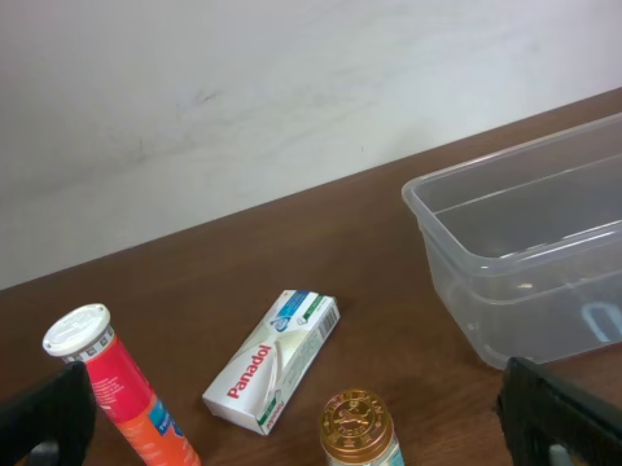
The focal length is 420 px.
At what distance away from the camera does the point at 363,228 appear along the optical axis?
1.597ft

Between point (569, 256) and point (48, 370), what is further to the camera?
point (48, 370)

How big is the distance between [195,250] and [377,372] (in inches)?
12.97

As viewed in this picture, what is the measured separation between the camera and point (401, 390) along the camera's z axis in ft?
0.95

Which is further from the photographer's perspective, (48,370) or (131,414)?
(48,370)

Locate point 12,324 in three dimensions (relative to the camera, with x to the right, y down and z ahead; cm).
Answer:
(-37.8, 11.6, 51.9)

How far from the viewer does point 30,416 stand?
0.07 m

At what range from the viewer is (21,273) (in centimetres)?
61.2

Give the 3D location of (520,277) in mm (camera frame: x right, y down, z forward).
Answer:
(114, 24, 230)

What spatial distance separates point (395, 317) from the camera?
1.147ft

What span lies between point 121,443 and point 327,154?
0.43 meters

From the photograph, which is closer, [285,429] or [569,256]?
[569,256]

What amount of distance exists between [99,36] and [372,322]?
1.507 ft

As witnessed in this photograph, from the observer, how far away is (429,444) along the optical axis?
0.25 m

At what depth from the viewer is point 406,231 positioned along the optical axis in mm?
458

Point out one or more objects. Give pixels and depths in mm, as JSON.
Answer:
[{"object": "small gold-capped jar", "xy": [357, 427], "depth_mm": 211}, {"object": "white Panadol box", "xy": [271, 360], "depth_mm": 304}, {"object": "container", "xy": [559, 259], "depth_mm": 226}, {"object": "white cap", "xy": [77, 329], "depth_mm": 200}]

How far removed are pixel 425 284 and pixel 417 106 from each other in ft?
1.05

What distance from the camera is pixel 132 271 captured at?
553 millimetres
